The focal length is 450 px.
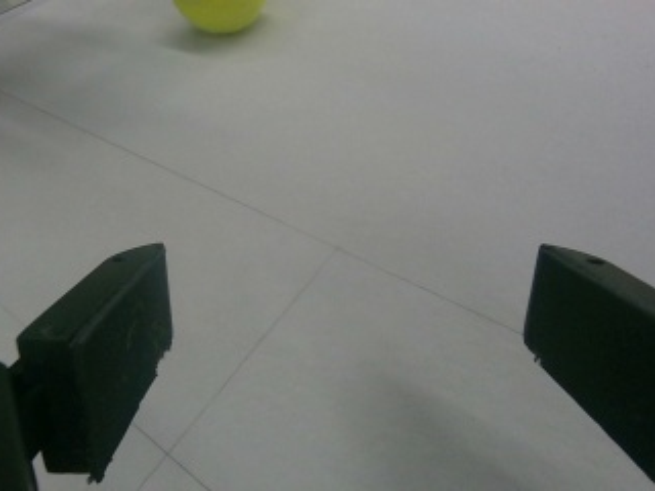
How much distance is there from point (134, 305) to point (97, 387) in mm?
16

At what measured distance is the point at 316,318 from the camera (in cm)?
15.8

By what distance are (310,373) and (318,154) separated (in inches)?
4.39

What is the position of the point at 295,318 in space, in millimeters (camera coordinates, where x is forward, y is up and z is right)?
(159, -26, -11)

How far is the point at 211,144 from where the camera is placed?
8.92 inches

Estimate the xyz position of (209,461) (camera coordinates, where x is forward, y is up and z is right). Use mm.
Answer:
(129, -64, -35)

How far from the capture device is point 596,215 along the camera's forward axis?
18.1 centimetres

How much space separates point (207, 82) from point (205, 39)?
0.192 feet

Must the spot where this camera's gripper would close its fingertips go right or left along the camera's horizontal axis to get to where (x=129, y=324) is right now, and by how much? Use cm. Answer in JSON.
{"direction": "left", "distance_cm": 3.8}

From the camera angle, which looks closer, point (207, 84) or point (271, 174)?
point (271, 174)

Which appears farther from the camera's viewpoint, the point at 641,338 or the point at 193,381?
the point at 193,381

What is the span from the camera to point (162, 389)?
0.14m

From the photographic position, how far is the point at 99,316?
2.61 inches

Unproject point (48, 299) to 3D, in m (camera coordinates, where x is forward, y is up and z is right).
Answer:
(0.170, -0.021, -0.110)

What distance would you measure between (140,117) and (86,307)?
0.688ft

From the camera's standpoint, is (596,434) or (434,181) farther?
(434,181)

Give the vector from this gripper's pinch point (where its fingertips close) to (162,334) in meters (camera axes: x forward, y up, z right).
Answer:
(-0.023, -0.012, -0.037)

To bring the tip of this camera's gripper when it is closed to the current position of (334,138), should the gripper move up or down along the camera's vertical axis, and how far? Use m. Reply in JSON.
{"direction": "up", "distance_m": 0.060}

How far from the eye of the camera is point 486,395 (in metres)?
0.14

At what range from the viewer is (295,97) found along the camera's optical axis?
250 mm

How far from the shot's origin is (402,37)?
0.932ft

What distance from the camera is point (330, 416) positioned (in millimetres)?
136

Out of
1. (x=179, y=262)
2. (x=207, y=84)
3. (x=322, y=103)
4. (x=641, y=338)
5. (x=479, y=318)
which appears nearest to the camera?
(x=641, y=338)

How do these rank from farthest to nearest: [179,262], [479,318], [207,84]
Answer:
[207,84], [179,262], [479,318]

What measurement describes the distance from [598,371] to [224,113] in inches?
8.51

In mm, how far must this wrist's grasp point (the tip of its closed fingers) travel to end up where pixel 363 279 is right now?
56

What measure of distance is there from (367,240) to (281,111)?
4.03 inches
